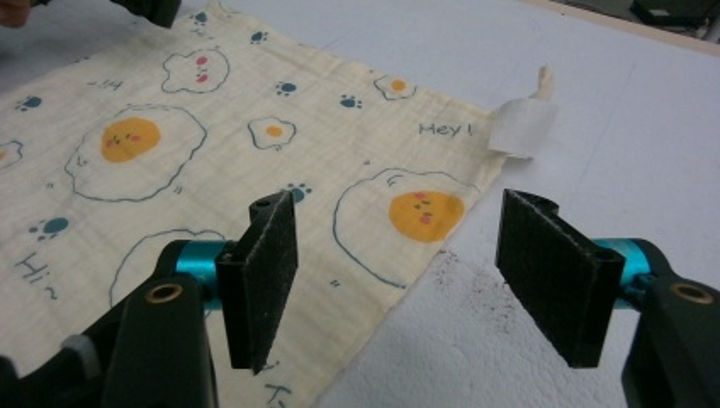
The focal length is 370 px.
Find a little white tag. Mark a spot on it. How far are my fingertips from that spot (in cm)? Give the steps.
Where the fingertips would meet: at (388, 231), depth ≈ 11.2 cm
Little white tag: at (522, 126), depth ≈ 21.4 cm
Forward = object depth − fingertip depth = 21.4 − 11.2 = 10.2 cm
Right of the fingertips ≈ 8.6 cm
Down from the fingertips ≈ -5.4 cm
Total distance = √(forward² + right² + down²) = √(10.2² + 8.6² + (-5.4)²) = 14.4 cm
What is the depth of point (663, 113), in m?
0.244
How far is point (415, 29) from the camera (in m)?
0.315
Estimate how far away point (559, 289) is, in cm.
7.7
